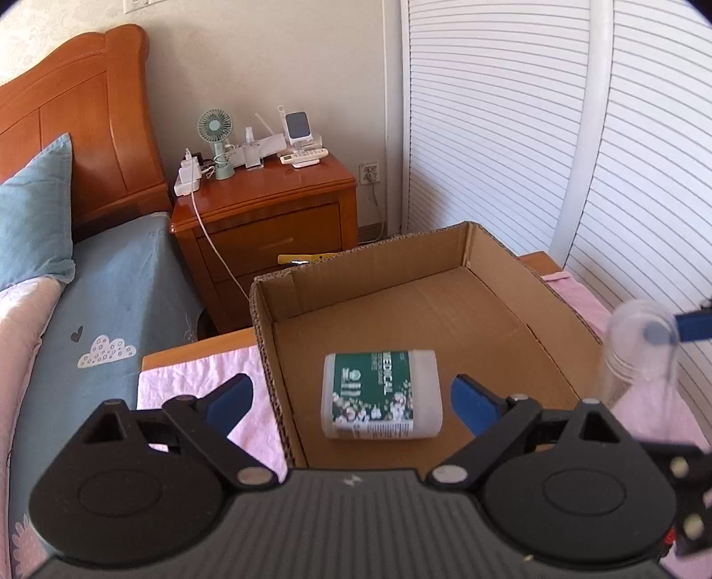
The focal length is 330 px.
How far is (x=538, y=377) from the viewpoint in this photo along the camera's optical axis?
0.878 ft

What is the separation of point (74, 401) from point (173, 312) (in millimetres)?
312

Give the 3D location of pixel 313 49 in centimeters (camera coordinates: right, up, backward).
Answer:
(-12.6, 82.4, -86.0)

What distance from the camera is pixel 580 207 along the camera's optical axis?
50.5cm

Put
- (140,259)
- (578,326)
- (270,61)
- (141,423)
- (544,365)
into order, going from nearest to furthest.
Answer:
(141,423), (578,326), (544,365), (140,259), (270,61)

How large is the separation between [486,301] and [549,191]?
455mm

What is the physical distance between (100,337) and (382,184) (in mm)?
1141

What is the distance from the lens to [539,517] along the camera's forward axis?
0.135 feet

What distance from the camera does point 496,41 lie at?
54.3 centimetres

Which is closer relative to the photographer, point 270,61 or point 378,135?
point 270,61

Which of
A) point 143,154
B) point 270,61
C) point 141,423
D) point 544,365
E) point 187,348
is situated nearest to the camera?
point 141,423

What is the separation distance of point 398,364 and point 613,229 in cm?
51.1

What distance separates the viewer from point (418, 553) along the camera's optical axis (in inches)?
1.51

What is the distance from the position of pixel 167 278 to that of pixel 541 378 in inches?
28.58

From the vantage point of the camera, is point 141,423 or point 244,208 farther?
point 244,208

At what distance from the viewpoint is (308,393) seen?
0.924 feet

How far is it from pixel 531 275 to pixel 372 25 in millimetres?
1085

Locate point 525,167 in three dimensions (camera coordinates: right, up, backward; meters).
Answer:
(0.404, 0.308, -0.653)

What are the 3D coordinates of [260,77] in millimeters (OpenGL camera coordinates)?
(-294, 716, -867)

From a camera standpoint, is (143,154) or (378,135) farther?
(378,135)

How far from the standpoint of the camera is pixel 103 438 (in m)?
0.07

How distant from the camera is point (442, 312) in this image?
0.34 meters

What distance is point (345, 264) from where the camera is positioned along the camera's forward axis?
0.33 m
